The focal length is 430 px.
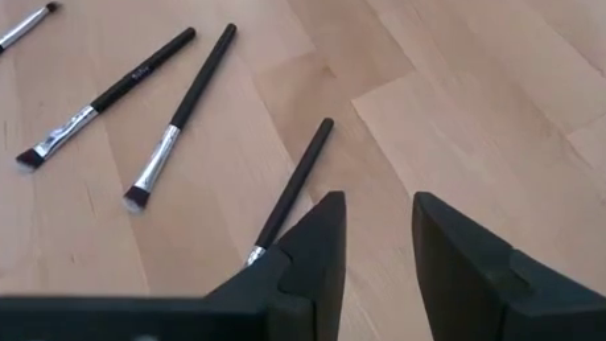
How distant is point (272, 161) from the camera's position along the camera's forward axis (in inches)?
9.73

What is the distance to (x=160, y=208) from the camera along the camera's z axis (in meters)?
0.246

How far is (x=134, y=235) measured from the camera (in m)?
0.241

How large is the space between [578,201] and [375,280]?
0.113 meters

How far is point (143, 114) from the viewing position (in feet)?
0.901

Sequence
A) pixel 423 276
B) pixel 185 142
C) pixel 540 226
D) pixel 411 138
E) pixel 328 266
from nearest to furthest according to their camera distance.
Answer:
pixel 328 266, pixel 423 276, pixel 540 226, pixel 411 138, pixel 185 142

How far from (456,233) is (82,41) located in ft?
1.018

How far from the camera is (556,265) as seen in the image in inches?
7.89

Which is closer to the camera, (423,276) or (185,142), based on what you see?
(423,276)

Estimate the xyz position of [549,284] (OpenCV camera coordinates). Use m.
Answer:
(0.036, 0.017, 0.061)

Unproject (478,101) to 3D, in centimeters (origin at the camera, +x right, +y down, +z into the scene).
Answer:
(10.4, -4.1, 24.4)

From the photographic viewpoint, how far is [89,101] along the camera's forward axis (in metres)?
0.285

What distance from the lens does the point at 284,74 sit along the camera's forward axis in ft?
0.893

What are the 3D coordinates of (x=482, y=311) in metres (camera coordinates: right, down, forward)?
(0.027, 0.021, 0.065)

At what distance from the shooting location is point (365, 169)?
237 mm

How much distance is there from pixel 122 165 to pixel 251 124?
0.257 ft

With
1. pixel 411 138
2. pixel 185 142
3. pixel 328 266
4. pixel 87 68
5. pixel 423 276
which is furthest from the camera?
pixel 87 68

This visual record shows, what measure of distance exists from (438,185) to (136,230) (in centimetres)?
16.4

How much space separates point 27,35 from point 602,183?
38.4 cm

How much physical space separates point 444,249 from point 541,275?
19 millimetres

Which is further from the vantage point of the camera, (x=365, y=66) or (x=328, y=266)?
(x=365, y=66)

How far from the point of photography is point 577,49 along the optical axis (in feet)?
0.814

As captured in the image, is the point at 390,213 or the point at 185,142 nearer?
the point at 390,213
